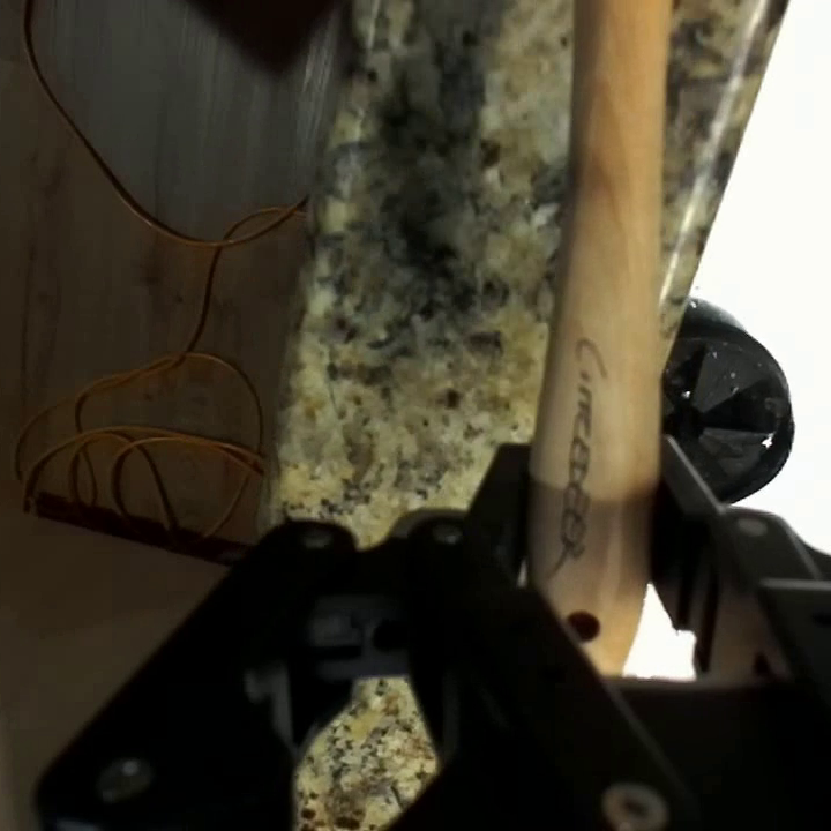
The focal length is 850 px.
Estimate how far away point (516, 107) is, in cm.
19.0
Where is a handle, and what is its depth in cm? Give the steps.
Pixel: (592, 463)
Endpoints: (551, 333), (659, 337)
Apparent span = sqrt((659 - 551)^2 + (337 - 333)^2) = 108 px
Physical span: about 1.9 cm
Depth = focal length * physical span / apparent span = 850 * 1.9 / 108 = 15.0 cm
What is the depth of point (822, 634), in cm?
9.6
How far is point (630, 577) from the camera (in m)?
0.15
